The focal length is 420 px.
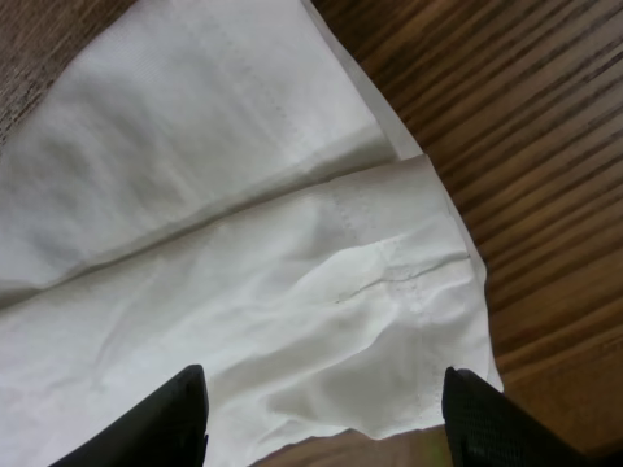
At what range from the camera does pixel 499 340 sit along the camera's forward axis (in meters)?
0.168

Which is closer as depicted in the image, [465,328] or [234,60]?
[234,60]

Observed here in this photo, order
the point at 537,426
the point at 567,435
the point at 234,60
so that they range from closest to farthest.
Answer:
1. the point at 537,426
2. the point at 234,60
3. the point at 567,435

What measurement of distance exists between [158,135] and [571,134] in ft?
0.407

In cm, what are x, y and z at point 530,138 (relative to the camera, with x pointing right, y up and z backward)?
(6.6, 2.9, -12.3)

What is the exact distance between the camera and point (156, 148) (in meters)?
0.132

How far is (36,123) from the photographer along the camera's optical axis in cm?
13.2

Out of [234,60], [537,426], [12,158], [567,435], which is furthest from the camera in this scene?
[567,435]

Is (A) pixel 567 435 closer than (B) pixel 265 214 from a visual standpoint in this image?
No

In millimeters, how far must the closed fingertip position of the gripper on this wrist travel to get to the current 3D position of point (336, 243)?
56

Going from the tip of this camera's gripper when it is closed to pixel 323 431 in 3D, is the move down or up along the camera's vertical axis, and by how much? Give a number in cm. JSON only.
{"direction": "down", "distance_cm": 5.4}

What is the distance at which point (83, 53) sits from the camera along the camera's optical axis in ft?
0.395

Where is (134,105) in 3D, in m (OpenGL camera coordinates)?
(-0.051, 0.037, -0.125)

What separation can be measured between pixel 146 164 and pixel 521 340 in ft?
0.512

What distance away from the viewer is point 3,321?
6.93 inches

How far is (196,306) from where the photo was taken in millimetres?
162

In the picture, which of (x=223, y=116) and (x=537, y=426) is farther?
(x=223, y=116)

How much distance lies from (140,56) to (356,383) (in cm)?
13.9

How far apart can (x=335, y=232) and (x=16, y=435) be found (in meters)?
0.202

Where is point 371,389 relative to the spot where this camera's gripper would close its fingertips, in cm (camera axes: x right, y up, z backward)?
(2.0, -2.9, -7.6)

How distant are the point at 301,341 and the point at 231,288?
0.036 metres

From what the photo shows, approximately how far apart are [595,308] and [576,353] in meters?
0.025

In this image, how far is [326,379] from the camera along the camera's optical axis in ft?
0.571

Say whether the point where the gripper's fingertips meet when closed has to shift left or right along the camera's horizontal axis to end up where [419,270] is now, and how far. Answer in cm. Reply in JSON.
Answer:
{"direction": "right", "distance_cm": 3.2}

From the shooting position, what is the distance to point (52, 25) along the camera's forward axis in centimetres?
11.9

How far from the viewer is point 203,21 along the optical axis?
111mm

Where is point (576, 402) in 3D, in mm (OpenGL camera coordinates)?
(122, -78, -185)
